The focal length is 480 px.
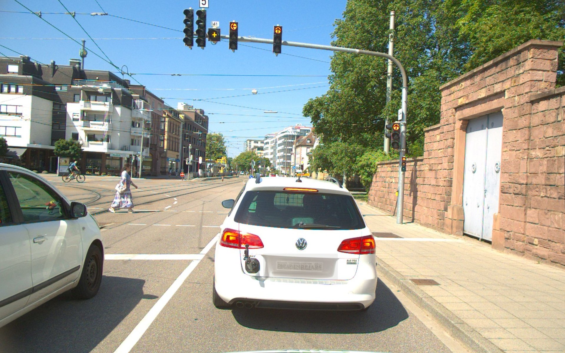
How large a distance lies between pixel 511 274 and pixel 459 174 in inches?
236

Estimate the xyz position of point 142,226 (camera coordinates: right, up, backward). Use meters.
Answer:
(-3.85, -1.33, -12.63)

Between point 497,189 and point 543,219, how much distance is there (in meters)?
2.39

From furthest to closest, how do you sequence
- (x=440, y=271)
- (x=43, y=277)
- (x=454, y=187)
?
(x=454, y=187) > (x=440, y=271) > (x=43, y=277)

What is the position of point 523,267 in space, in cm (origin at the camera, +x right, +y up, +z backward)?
(378, -143, -761)

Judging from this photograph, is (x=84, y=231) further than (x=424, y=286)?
No

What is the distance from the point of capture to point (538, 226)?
8.52 metres

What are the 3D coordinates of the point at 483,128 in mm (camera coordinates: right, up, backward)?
(4773, 1045, -11542)

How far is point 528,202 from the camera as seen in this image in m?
8.92

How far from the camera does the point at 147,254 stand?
8455 millimetres

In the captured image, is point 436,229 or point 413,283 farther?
point 436,229

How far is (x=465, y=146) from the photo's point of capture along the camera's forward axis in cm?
1258

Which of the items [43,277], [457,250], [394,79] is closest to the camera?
[43,277]

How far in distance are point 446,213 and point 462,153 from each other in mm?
1609

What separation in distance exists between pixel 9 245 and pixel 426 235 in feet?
33.4

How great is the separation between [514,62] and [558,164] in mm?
2528

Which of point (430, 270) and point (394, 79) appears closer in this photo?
point (430, 270)

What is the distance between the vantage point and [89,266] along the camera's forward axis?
18.1ft

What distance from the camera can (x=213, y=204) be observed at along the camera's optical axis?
70.4 ft

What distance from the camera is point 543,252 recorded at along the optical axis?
8.30 metres

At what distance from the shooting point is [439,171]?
1363 centimetres

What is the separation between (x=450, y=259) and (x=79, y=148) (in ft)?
216

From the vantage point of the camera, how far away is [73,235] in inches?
196
